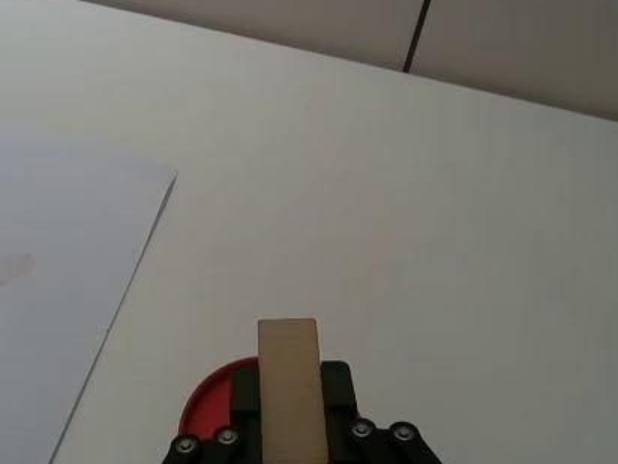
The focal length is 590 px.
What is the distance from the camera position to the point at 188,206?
0.293 metres

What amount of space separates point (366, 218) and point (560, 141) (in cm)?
16.1

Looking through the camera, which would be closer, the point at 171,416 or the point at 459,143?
the point at 171,416

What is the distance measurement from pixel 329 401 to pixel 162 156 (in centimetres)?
19.4

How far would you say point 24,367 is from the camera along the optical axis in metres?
0.217

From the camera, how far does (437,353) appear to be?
0.262m

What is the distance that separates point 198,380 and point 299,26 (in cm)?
27.5

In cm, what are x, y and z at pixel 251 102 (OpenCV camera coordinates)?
(-3.6, -8.0, 36.4)

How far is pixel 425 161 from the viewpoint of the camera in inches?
13.81

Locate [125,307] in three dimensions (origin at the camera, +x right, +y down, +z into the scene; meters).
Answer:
(-0.078, 0.032, 0.246)

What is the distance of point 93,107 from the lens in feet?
1.096

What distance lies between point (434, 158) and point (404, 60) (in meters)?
0.098

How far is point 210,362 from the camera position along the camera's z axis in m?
0.237

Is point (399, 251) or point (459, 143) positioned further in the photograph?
point (459, 143)

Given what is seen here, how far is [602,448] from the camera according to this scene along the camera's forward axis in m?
0.245

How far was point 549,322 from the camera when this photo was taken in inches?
11.29
